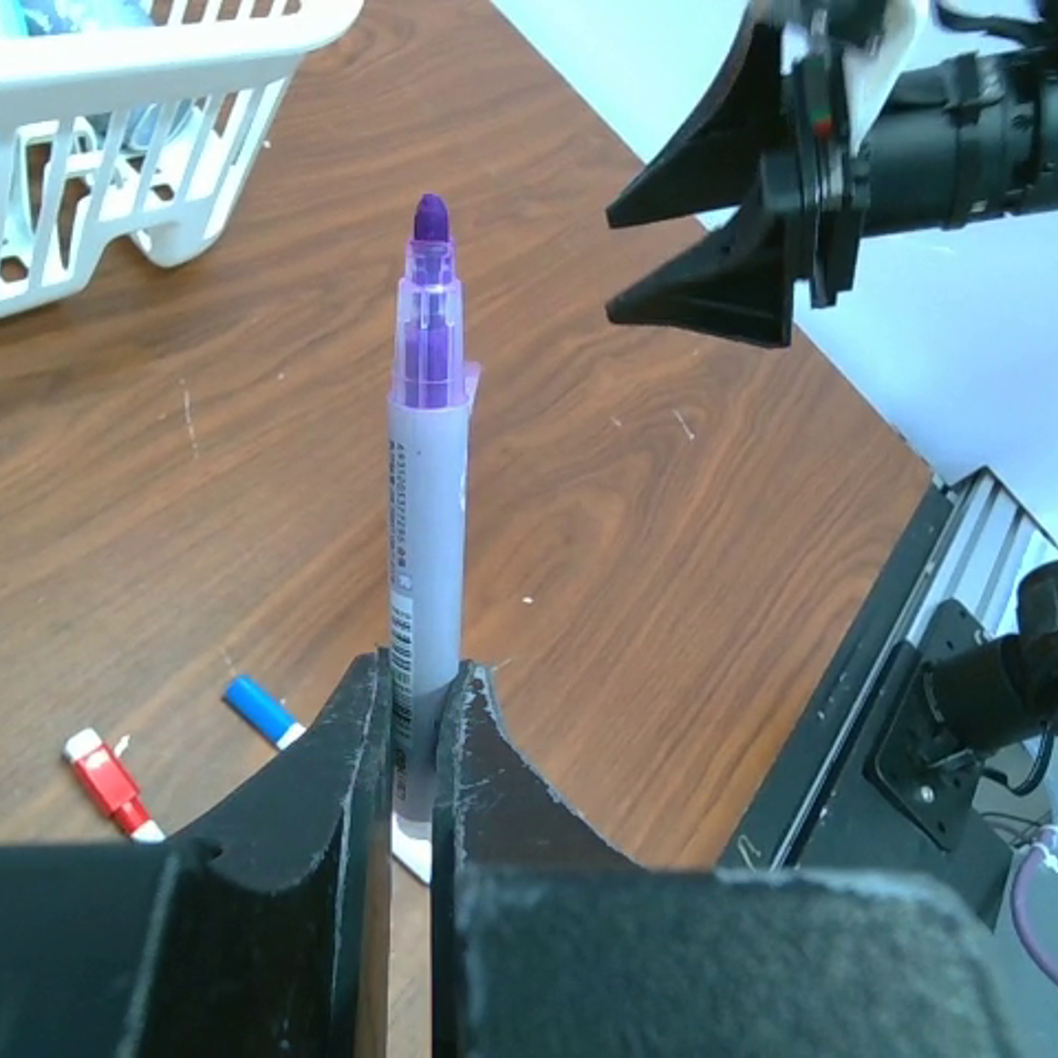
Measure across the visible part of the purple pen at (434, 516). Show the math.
True size ≈ 1.0 cm
Edges: (390, 513), (463, 518)
Size in the image = √((463 - 390)² + (518 - 513)²) = 73 px
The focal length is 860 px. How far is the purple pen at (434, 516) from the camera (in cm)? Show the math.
Distance from the camera = focal length × true size / size in the image = 860 × 1.0 / 73 = 11.8 cm
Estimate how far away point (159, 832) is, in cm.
31.2
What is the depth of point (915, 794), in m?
0.510
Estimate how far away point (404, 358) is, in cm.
10.9
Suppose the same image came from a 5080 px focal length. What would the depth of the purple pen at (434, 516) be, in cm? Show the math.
Distance from the camera = focal length × true size / size in the image = 5080 × 1.0 / 73 = 69.6 cm
